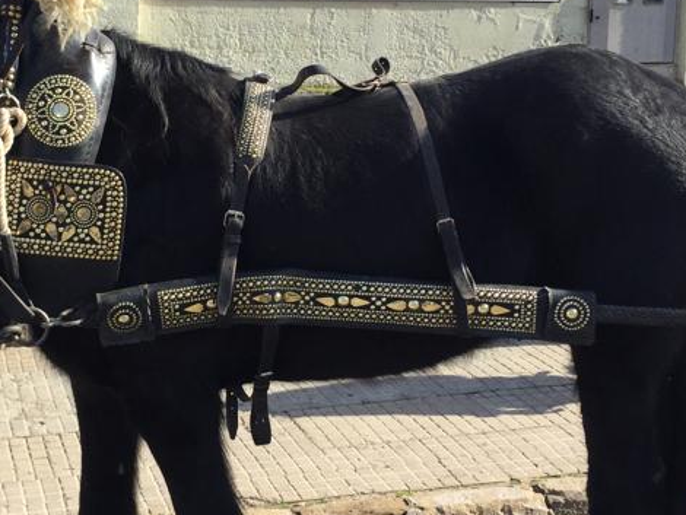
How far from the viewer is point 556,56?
9.08 ft

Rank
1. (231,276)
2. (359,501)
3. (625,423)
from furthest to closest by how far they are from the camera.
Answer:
1. (359,501)
2. (625,423)
3. (231,276)

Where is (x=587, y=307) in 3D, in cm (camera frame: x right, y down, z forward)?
(58, 11, 257)

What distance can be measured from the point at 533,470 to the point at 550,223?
1.90m

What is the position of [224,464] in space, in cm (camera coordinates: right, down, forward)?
(-29, 50, 251)

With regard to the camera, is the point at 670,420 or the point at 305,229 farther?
the point at 670,420

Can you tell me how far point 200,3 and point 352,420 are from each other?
8.61ft

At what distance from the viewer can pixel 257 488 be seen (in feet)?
13.3

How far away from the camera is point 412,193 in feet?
8.32

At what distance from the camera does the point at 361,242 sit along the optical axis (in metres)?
2.50

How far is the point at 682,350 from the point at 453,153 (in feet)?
3.12

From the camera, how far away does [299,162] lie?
246cm

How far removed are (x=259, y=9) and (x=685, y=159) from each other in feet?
12.5

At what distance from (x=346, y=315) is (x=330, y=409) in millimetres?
2619

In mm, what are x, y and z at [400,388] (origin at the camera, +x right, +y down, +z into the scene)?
(280, 655, 5321)

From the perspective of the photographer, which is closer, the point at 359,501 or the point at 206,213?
the point at 206,213

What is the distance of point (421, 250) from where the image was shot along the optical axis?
8.38 feet

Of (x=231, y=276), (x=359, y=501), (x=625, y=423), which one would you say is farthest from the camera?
(x=359, y=501)

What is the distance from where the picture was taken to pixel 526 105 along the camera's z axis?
266 cm

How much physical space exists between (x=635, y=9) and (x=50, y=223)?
5.37 m

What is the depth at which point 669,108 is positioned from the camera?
2.77 meters

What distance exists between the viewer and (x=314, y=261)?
8.08 feet

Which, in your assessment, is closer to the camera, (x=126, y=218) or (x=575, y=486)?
(x=126, y=218)
